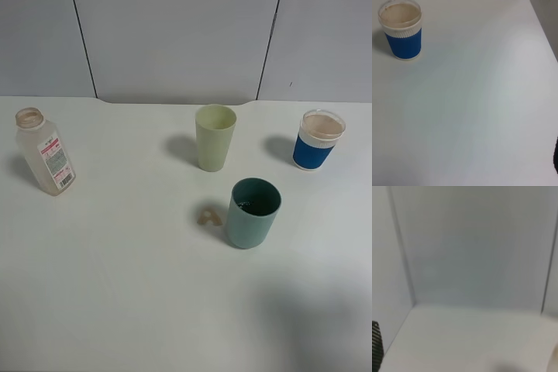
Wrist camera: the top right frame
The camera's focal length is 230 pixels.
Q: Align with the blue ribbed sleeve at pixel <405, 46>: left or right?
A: left
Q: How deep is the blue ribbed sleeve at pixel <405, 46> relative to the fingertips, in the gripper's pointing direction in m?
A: approximately 0.331 metres
